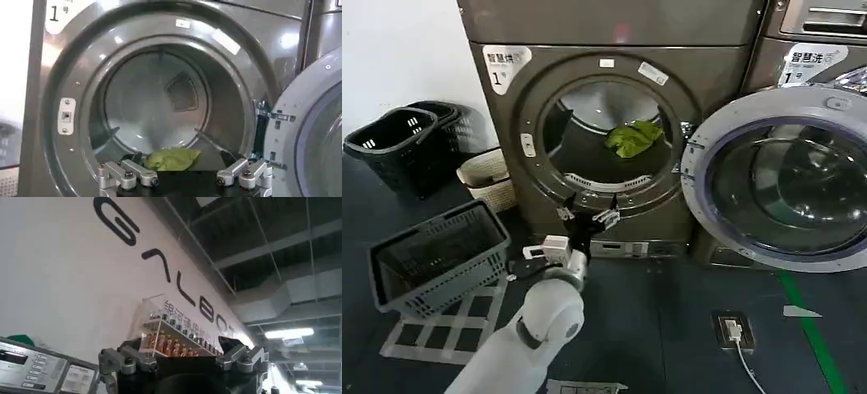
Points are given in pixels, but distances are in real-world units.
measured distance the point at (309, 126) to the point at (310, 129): 0.3 centimeters
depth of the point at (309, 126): 17.0 centimeters
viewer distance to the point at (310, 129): 17.1 centimeters
